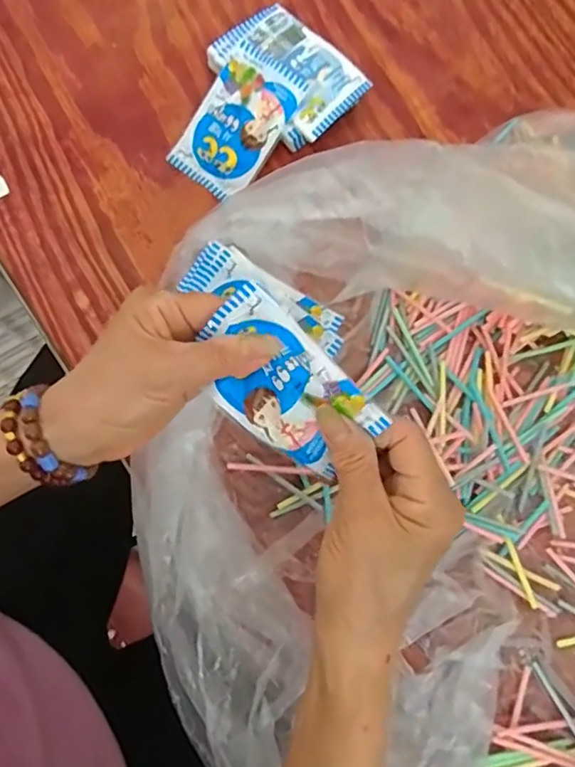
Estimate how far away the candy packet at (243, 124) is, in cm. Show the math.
Opposite edges: (275, 62), (200, 184)
Physical span ≈ 10.9 cm
Span in the image = √((275 − 200)² + (184 − 62)²) = 143 px
Focal length ≈ 570 px
Depth = focal length × physical span / span in the image = 570 × 10.9 / 143 = 43.4 cm
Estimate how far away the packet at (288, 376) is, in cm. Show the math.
Opposite edges: (238, 282), (383, 431)
Physical span ≈ 10.6 cm
Span in the image = √((383 − 238)² + (431 − 282)²) = 208 px
Depth = focal length × physical span / span in the image = 570 × 10.6 / 208 = 29.0 cm
